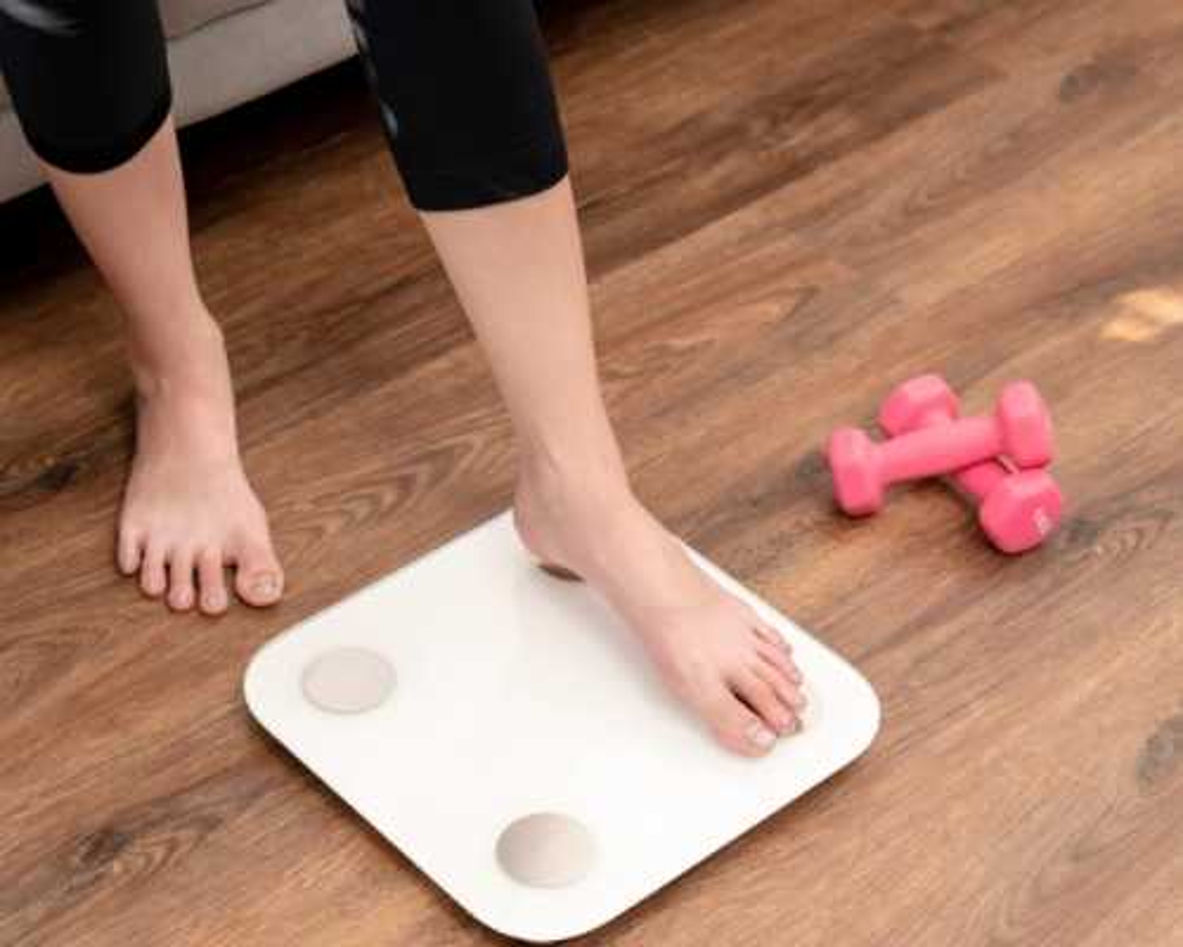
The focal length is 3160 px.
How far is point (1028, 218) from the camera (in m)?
2.379
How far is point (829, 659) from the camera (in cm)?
196.8
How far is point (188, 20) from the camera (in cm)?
225.8
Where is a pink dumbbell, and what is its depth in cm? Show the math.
Position in the image: (940, 448)
Opposite edges: (834, 479), (1049, 417)
Size in the image = sqrt((1049 - 834)**2 + (479 - 417)**2) = 224 px
Real size ~ 14.7 cm
Depth = focal length * real size / size in the image = 3160 * 14.7 / 224 = 207.4 cm
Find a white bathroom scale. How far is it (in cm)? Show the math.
Position in the image: (533, 735)
Opposite edges: (249, 673), (826, 777)
Size in the image = sqrt((826 - 249)**2 + (777 - 673)**2) = 586 px
Real size ~ 35.9 cm
Depth = focal length * real size / size in the image = 3160 * 35.9 / 586 = 193.6 cm
